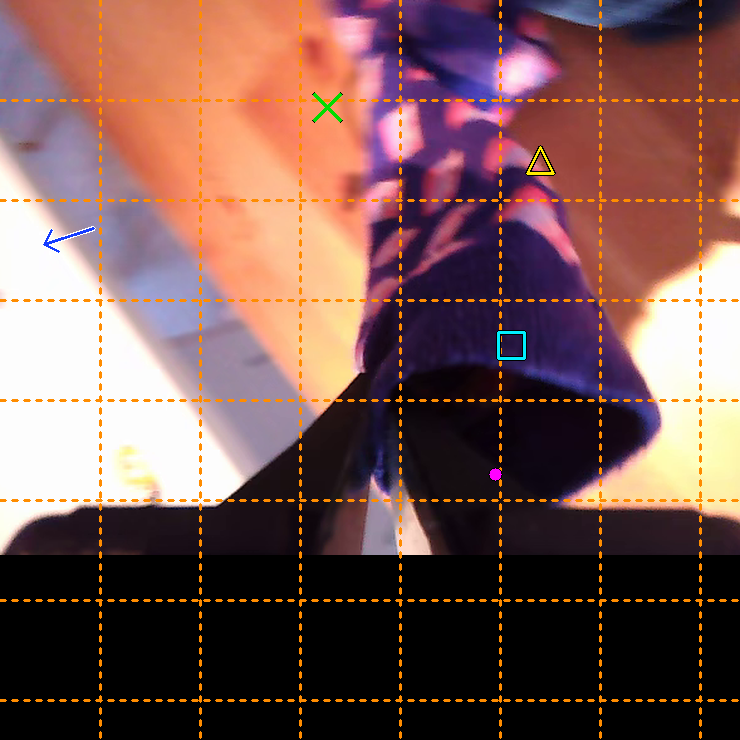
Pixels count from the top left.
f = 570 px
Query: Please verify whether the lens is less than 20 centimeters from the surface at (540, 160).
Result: no
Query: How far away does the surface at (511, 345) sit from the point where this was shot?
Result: ~10 centimeters
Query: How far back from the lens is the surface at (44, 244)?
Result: ~40 centimeters
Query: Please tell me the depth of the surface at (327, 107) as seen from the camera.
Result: ~29 centimeters
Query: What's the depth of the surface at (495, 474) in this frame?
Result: ~9 centimeters
